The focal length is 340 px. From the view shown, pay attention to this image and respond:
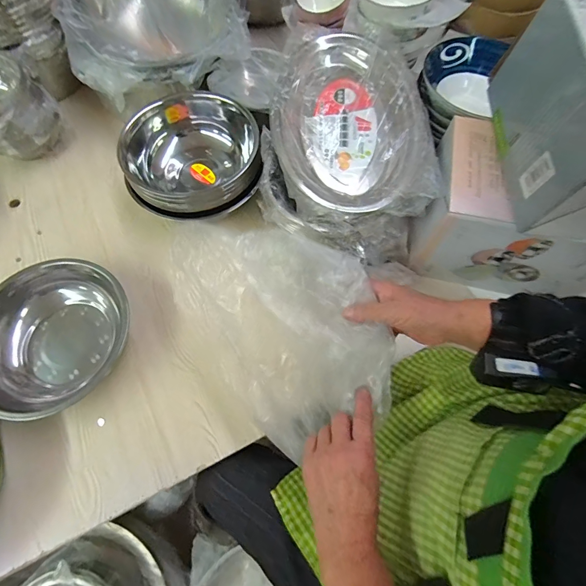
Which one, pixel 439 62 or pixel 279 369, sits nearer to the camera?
pixel 279 369

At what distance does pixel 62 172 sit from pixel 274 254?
53.4cm

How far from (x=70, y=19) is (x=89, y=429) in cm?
70.3

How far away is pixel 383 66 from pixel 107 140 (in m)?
0.553

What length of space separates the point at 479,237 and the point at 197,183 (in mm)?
465

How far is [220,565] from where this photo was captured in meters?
0.662

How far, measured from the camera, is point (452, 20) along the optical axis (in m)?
0.538

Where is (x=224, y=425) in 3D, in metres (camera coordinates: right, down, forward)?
(-0.097, 0.184, 0.488)

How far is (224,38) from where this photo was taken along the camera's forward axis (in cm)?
58.1

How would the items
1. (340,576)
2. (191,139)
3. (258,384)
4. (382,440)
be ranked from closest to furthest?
1. (340,576)
2. (258,384)
3. (382,440)
4. (191,139)

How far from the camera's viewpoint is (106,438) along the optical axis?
18.83 inches

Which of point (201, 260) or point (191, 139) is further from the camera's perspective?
point (191, 139)

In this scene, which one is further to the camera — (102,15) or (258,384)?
(102,15)

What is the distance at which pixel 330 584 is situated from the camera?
31.2 centimetres

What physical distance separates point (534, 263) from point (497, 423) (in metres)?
0.239

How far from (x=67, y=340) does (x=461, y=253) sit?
605mm

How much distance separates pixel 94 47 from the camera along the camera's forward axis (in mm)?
575

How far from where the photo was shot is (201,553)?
66.3 centimetres

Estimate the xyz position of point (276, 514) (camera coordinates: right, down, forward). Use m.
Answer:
(-0.021, 0.267, 0.432)

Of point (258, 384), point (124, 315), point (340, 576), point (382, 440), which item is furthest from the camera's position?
point (124, 315)

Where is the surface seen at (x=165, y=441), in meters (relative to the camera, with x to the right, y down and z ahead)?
(-0.176, 0.203, 0.478)

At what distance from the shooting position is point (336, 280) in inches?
16.45

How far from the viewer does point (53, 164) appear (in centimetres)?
66.0
